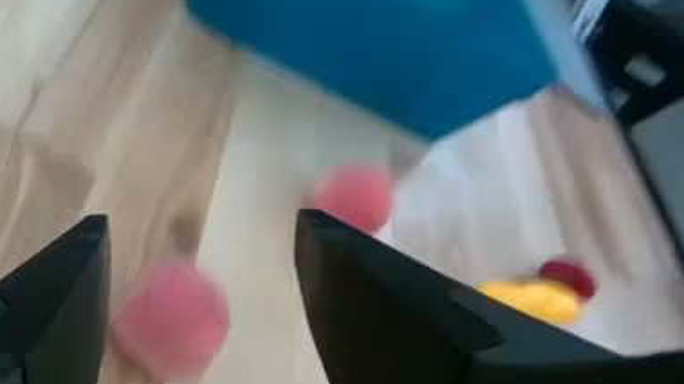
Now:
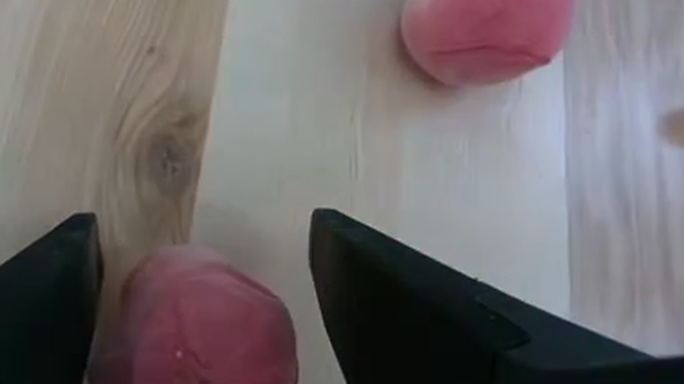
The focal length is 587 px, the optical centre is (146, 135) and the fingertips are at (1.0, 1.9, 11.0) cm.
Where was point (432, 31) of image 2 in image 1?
[326, 202]
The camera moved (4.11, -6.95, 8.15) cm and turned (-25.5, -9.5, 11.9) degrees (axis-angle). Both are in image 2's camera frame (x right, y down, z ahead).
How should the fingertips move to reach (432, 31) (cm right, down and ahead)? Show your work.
Match in image 1: (326, 202)
Lens distortion: small
Corrected for the turn = (326, 202) rotated by (25.5, 9.5, -11.9) degrees = (439, -128)
Disparity in y = -128 - 31 = -159 px
Pixels from centre = -128 - 135 = -263 px
Depth = (focal length × move down - pixels from centre × move ahead) / disparity = (587 × (-6.95) - (-263) × 8.15) / (-159) = (-4079.65 - (-2143.45)) / (-159) = -1936.2 / (-159) = 12.2 cm
Right of the camera = (x - centre x) × depth / focal length = (432 - 146) × 12.2 / 587 = 5.9 cm
Down from the camera = (y - centre y) × depth / focal length = (31 - 135) × 12.2 / 587 = -2.2 cm
From the fingertips = (right, down, depth) - fingertips = (5.9, -2.2, 12.2) - (1.0, 1.9, 11.0) = (4.9, -4.1, 1.2) cm
Between the fingers? no
